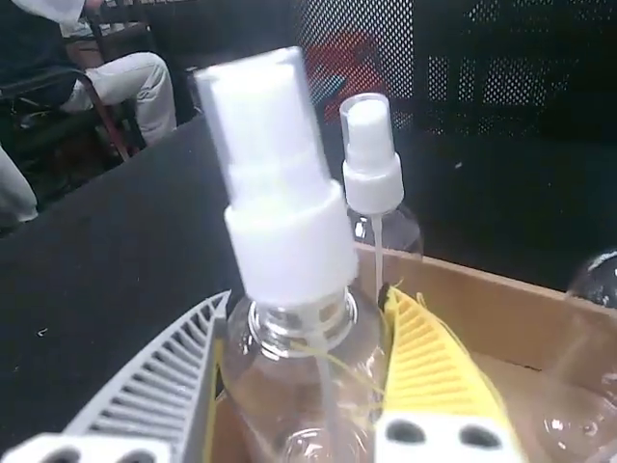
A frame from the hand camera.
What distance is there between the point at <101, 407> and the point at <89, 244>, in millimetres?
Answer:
340
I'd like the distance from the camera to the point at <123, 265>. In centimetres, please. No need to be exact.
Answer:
35
